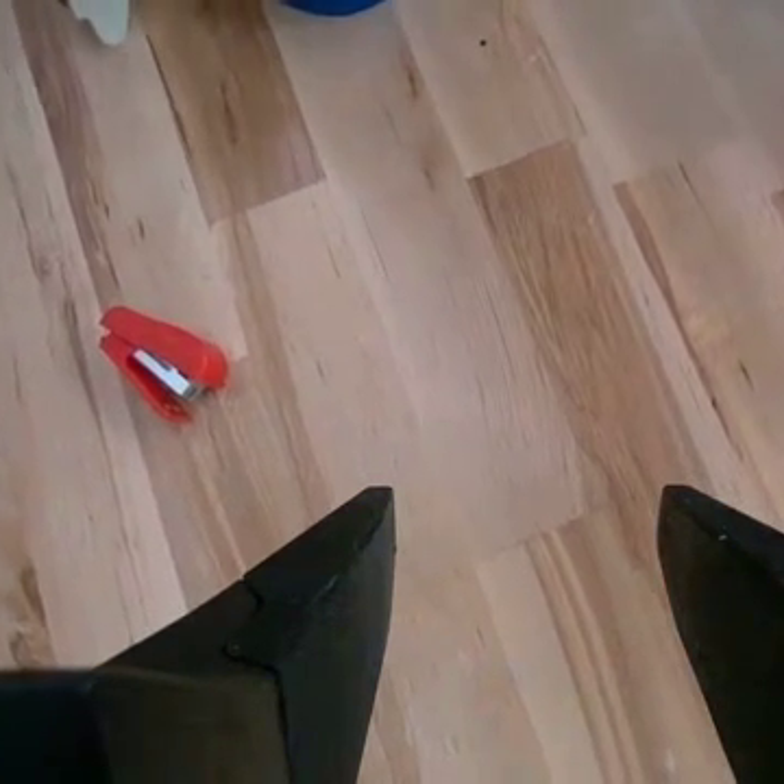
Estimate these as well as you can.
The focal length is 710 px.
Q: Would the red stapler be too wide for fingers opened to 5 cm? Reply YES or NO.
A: NO.
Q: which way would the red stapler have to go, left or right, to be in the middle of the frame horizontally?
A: Right.
